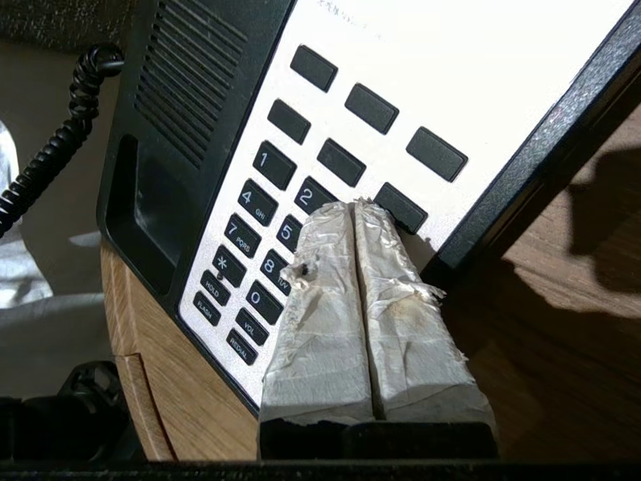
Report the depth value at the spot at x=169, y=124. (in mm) 172
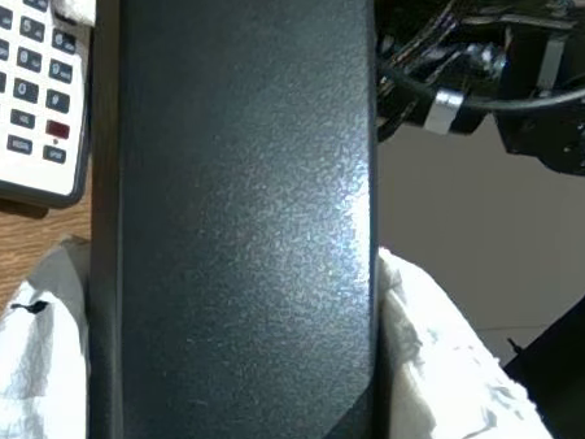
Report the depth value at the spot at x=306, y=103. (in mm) 101
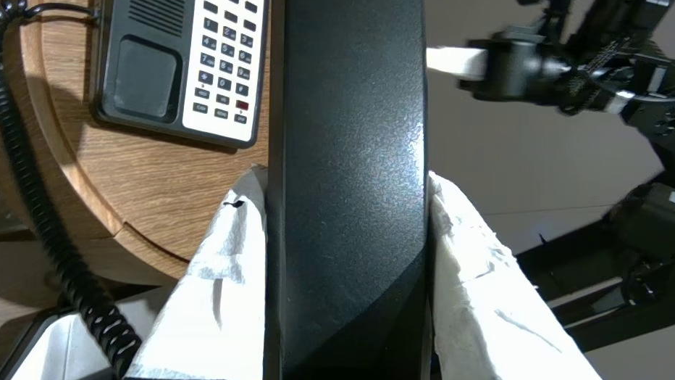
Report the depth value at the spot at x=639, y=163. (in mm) 819
